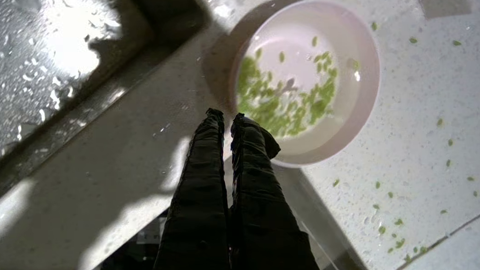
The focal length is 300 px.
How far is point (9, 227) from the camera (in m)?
0.245
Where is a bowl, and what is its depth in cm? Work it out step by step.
Pixel: (306, 71)
Edges: (266, 20), (354, 138)
Apparent span = √((354 − 266)² + (138 − 20)²) = 147 px
Real span ≈ 13.5 cm
Depth = focal length × real span ÷ apparent span = 300 × 13.5 ÷ 147 = 27.6 cm
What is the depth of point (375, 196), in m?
0.358
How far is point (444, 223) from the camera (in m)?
0.405
